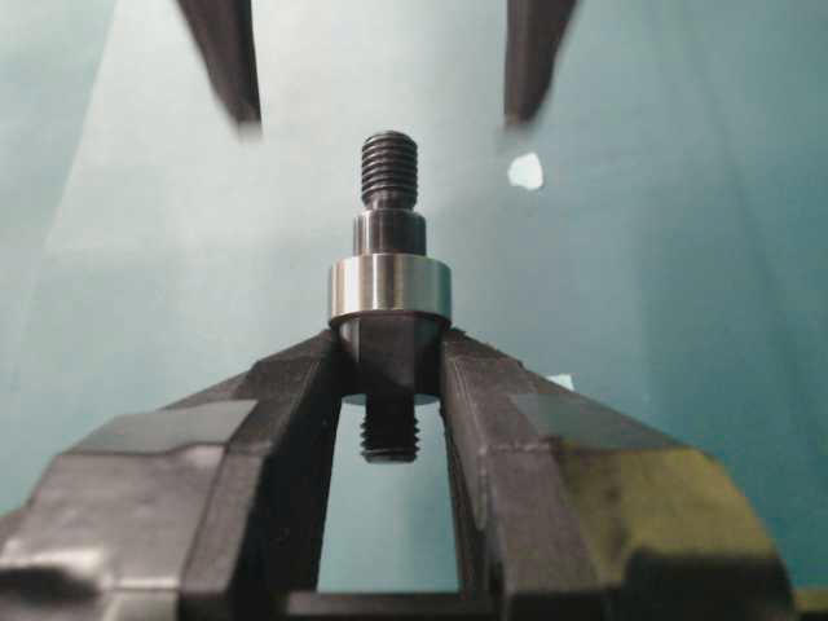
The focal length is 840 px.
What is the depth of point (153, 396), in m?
0.255
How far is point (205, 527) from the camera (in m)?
0.068
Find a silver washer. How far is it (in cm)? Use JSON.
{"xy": [388, 286], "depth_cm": 15.4}
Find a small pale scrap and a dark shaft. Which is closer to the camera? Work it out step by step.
Small pale scrap: pixel (525, 171), depth ≈ 28.4 cm
Dark shaft: pixel (388, 214), depth ≈ 15.9 cm
Depths: 15.9 < 28.4
Closer to the camera: dark shaft
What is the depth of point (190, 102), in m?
0.327
